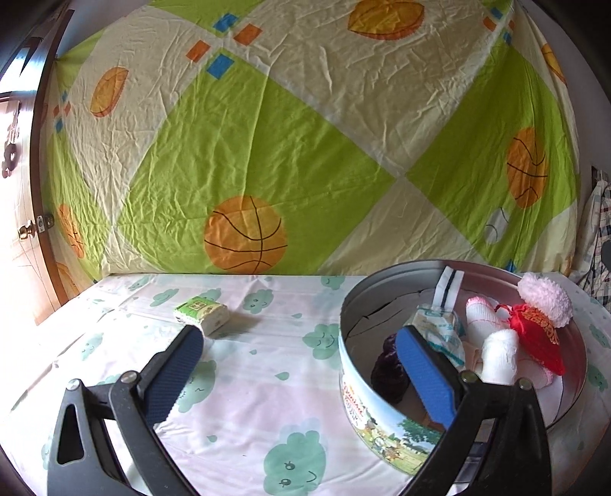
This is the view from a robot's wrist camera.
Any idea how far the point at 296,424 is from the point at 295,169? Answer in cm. 30.7cm
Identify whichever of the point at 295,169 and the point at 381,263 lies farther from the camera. the point at 381,263
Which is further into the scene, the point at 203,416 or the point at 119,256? the point at 119,256
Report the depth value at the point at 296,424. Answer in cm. 15.7cm
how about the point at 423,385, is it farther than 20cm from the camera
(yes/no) no
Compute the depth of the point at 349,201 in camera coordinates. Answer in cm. 33.4cm
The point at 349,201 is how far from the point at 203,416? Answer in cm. 32.7cm
